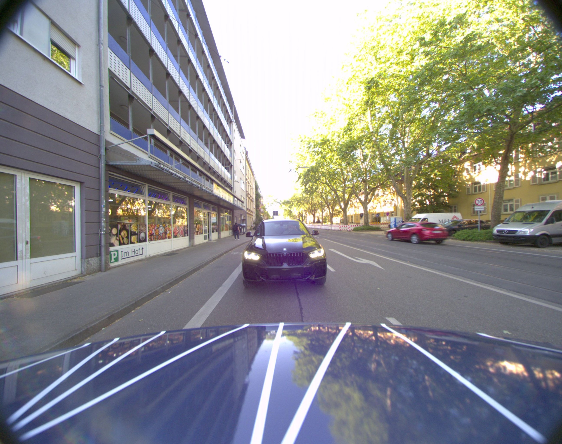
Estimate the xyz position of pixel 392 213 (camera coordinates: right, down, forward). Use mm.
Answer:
(25778, -2460, 46011)

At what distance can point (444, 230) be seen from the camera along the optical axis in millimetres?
11277

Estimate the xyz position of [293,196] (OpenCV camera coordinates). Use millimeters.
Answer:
(4418, -10439, 75610)

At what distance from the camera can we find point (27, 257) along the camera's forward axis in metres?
4.14

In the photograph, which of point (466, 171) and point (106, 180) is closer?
point (106, 180)

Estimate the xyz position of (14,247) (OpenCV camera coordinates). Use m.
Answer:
(-5.28, 0.46, 3.89)

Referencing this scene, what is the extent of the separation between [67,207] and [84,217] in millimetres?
384

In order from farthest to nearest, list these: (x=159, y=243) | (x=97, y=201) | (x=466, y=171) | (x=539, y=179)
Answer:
(x=466, y=171)
(x=539, y=179)
(x=159, y=243)
(x=97, y=201)

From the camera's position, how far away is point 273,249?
458cm

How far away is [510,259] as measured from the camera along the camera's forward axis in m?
7.79

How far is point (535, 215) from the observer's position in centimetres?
1263

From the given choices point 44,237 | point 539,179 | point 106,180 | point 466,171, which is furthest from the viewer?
point 466,171

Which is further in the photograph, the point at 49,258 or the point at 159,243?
the point at 159,243

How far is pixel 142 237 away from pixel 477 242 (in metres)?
20.4

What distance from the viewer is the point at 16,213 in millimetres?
3910

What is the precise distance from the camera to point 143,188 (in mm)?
7827

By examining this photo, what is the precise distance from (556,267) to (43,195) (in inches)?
579

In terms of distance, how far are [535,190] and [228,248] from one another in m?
31.9

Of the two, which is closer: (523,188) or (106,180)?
(106,180)

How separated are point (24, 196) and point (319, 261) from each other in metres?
6.31

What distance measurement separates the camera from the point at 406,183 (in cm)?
2417

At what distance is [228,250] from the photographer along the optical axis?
11661mm

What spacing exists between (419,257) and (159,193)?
1209 centimetres
